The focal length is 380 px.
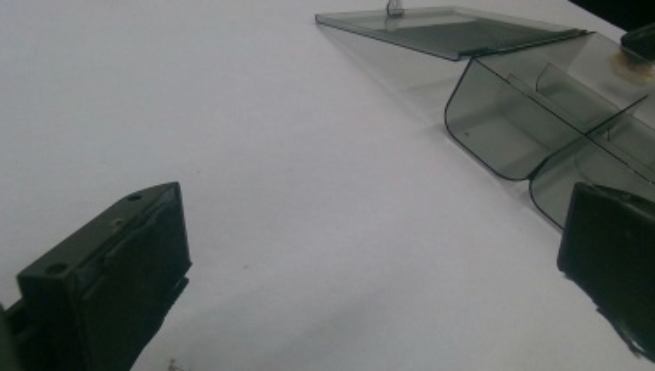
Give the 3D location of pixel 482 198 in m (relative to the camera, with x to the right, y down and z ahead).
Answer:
(0.079, 0.007, 0.191)

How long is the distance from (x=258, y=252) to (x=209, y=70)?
11.9 centimetres

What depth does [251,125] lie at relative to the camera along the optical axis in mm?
186

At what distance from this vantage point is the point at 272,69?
0.225 meters

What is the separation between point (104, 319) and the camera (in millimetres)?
63

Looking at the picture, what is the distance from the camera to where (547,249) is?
0.582 feet

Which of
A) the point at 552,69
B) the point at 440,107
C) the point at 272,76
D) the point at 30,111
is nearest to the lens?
the point at 30,111

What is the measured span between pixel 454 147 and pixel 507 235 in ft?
0.200

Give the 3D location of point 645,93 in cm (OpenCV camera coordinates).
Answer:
(23.9, -6.9, 28.1)

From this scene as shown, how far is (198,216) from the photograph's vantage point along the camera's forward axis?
14.2 centimetres

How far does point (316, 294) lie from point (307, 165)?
6.5 cm

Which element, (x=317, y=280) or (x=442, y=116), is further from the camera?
(x=442, y=116)

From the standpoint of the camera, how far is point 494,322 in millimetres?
142

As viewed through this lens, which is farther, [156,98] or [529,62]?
[529,62]

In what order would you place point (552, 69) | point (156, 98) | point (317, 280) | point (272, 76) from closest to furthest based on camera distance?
point (317, 280), point (156, 98), point (272, 76), point (552, 69)

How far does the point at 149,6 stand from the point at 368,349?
0.783ft

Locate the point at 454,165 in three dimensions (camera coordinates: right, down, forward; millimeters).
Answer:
(69, -11, 205)

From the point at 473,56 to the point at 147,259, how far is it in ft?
0.593

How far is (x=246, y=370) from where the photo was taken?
0.359 feet

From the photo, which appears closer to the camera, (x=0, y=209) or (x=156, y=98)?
(x=0, y=209)

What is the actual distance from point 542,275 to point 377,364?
0.302 feet

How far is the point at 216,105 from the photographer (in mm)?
189

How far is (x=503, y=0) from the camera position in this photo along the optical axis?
465 millimetres
